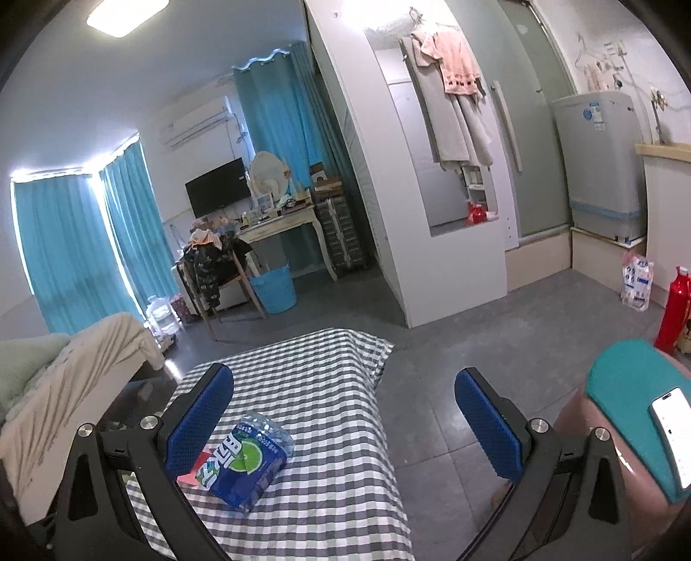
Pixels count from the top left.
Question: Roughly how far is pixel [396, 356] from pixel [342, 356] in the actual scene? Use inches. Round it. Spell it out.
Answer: thirty-two inches

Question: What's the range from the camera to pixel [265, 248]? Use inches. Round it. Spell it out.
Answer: one hundred six inches

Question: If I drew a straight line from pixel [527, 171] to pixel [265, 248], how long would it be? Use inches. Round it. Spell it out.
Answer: ninety-six inches

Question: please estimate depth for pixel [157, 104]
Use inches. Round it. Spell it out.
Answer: seventy-eight inches

